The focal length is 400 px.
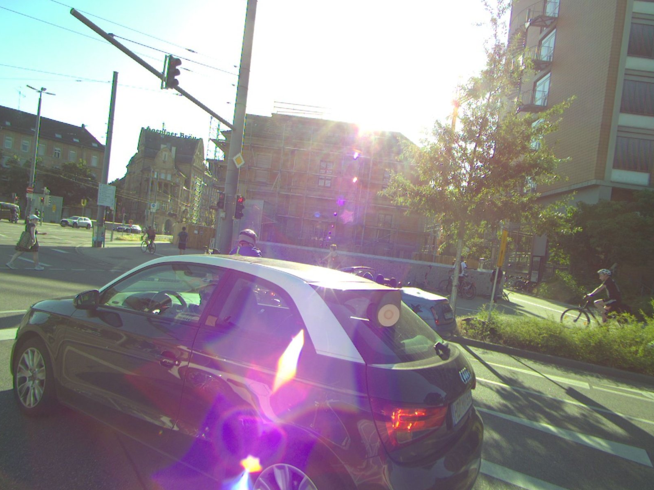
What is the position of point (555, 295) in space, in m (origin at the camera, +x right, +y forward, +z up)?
(13.80, 24.54, -2.92)

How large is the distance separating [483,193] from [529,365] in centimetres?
442

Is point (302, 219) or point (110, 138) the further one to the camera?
point (302, 219)

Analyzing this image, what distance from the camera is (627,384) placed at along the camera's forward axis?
24.0 feet

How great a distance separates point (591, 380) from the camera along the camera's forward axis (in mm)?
7161

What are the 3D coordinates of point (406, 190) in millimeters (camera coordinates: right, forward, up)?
(2022, 10291, 1313)

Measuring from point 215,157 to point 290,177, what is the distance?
7844 millimetres

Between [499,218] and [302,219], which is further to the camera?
[302,219]

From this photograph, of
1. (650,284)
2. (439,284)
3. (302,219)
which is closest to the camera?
(439,284)

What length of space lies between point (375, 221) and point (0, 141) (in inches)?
2973

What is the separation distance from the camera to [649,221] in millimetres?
21961

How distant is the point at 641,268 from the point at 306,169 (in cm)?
2671

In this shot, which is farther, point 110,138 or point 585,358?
point 110,138

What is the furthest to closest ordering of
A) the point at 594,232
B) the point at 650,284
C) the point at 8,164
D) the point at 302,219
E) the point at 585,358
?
1. the point at 8,164
2. the point at 302,219
3. the point at 650,284
4. the point at 594,232
5. the point at 585,358

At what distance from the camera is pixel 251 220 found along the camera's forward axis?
29.8m

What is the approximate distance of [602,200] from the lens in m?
24.1

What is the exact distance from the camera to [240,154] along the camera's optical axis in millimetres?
14427

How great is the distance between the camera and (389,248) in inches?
1521

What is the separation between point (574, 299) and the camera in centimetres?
2288

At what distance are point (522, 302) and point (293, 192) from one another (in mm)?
23309

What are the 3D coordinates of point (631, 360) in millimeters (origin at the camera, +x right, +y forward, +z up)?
(5907, 7853, -2153)

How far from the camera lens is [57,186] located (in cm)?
7235

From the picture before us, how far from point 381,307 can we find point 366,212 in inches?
1432
